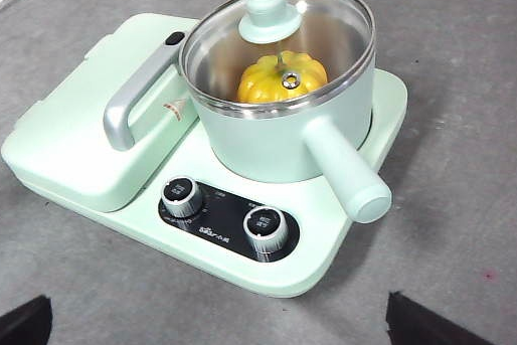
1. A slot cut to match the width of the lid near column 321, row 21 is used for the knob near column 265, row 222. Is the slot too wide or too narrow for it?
too wide
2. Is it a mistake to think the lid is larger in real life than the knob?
no
